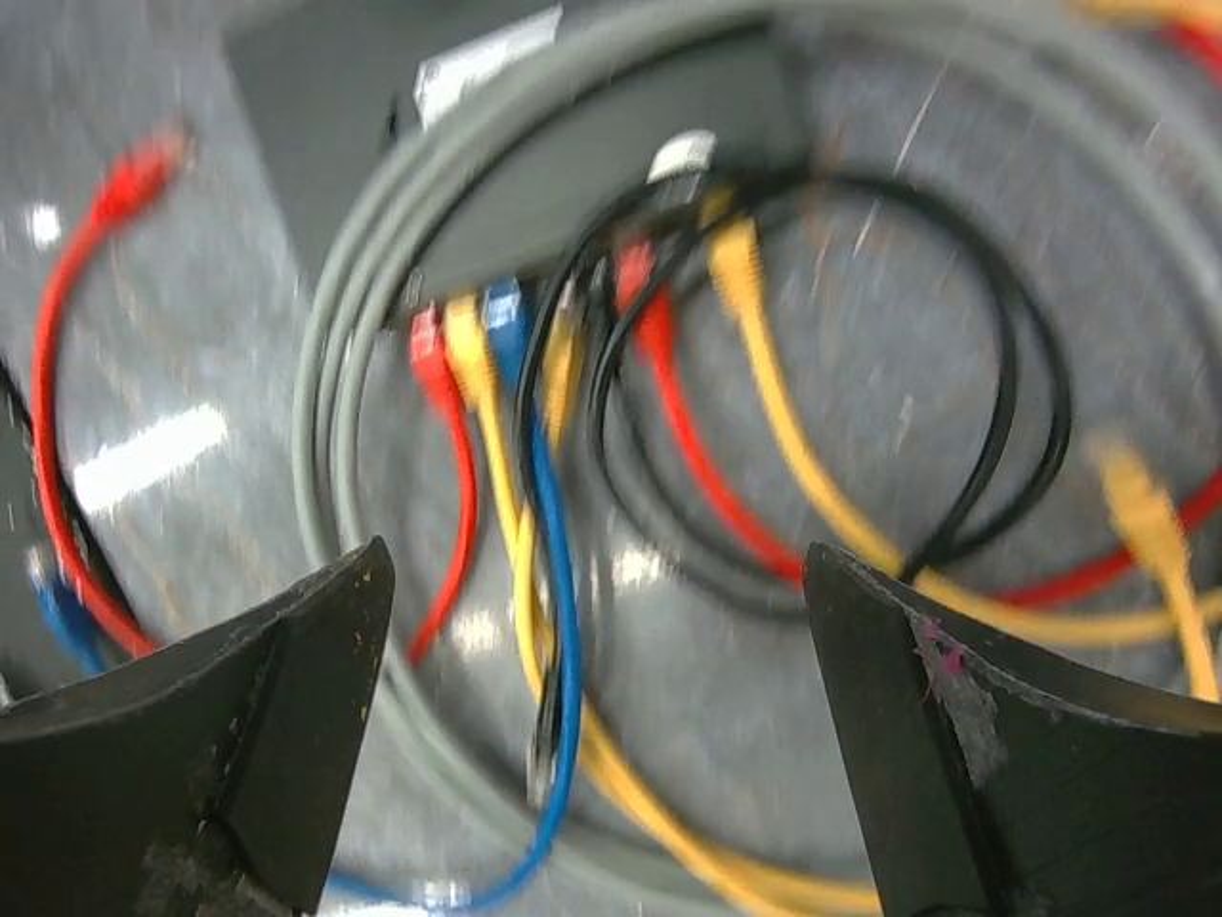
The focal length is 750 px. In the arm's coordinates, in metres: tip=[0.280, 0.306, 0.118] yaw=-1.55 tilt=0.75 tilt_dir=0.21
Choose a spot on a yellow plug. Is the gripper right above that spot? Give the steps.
Yellow plug: pixel (1142, 514)
Going straight down, the gripper lands at: (652, 484)
Offset right in the picture ≈ 0.141 m
Offset up in the picture ≈ -0.003 m
Picture right, in the arm's axes = (cos(yaw), sin(yaw)) = (cos(-1.55), sin(-1.55)) = (0.021, -1.000)
Picture up, in the arm's axes = (-sin(yaw), cos(yaw)) = (1.000, 0.021)
Move = offset right × picture right + offset up × picture up = 0.141 × (0.021, -1.000) + (-0.003) × (1.000, 0.021) = (0.000, -0.141) m
New position = tip + move = (0.280, 0.306) + (0.000, -0.141) = (0.280, 0.165) m
Length of the move = √(0.000² + (-0.141)²) = 0.141 m
Lined up (within 0.02 m)? 0.141 ≥ 0.02, so no
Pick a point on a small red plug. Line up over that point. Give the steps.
Small red plug: pixel (142, 172)
Going straight down, the gripper lands at: (652, 484)
Offset right in the picture ≈ -0.187 m
Offset up in the picture ≈ 0.110 m
Picture right, in the arm's axes = (cos(yaw), sin(yaw)) = (cos(-1.55), sin(-1.55)) = (0.021, -1.000)
Picture up, in the arm's axes = (-sin(yaw), cos(yaw)) = (1.000, 0.021)
Move = offset right × picture right + offset up × picture up = -0.187 × (0.021, -1.000) + 0.110 × (1.000, 0.021) = (0.106, 0.189) m
New position = tip + move = (0.280, 0.306) + (0.106, 0.189) = (0.386, 0.495) m
Length of the move = √(0.106² + 0.189²) = 0.217 m
Lined up already (within 0.02 m)? 0.217 ≥ 0.02, so no
